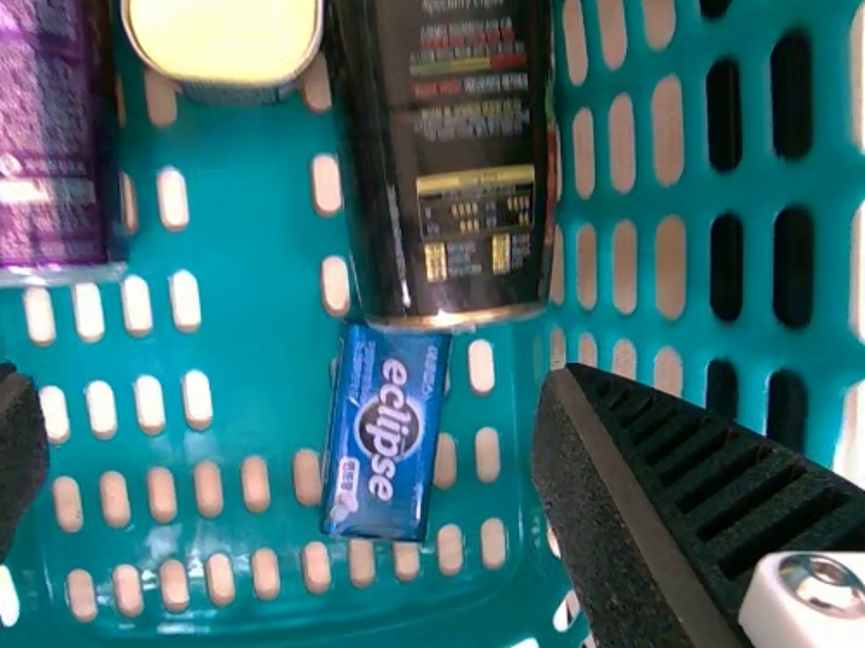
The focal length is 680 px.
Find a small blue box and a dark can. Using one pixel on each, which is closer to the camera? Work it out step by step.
Small blue box: pixel (384, 429), depth ≈ 23.9 cm
Dark can: pixel (452, 130), depth ≈ 18.7 cm
Depths: 18.7 < 23.9
Closer: dark can
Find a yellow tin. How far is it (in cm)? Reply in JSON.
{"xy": [222, 7], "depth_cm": 19.5}
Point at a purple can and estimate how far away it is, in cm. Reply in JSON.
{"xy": [18, 111], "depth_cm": 18.8}
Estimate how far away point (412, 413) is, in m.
0.239
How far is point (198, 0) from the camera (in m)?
0.194
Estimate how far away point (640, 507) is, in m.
0.080
